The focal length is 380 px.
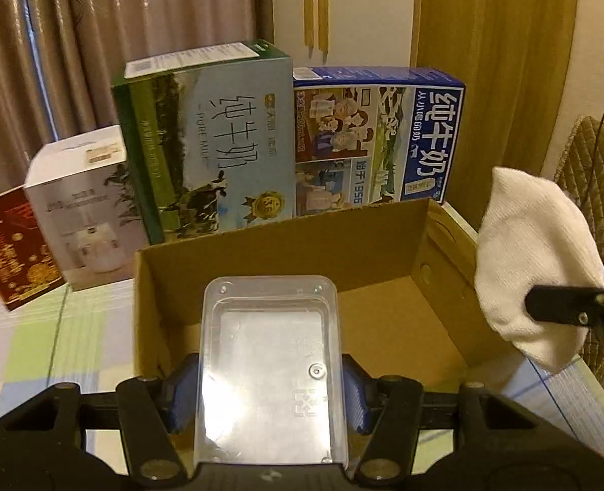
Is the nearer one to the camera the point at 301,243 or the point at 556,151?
the point at 301,243

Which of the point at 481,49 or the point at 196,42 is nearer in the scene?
the point at 481,49

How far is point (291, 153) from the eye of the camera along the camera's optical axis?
0.474 metres

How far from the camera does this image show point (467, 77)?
0.624 meters

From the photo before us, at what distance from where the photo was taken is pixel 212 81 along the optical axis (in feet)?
1.230

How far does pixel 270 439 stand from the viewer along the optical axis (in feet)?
0.397

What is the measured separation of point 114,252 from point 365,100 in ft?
1.315

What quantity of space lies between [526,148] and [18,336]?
1.113 m

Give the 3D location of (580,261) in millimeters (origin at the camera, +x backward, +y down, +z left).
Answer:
(-154, 6, -143)

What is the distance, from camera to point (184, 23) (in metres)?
1.088

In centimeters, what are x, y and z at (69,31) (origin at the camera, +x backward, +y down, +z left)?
(-91.7, -72.7, 73.9)

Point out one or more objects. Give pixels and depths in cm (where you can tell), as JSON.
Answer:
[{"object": "open cardboard box", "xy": [281, 248], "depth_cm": 40.4}, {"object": "see-through tray", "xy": [270, 354]}]

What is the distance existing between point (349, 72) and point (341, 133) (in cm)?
9.2

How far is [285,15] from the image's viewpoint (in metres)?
1.033

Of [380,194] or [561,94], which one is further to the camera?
[561,94]

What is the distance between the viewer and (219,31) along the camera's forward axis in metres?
1.172

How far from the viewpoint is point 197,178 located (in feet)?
1.454

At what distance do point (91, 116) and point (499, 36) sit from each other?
1258 mm
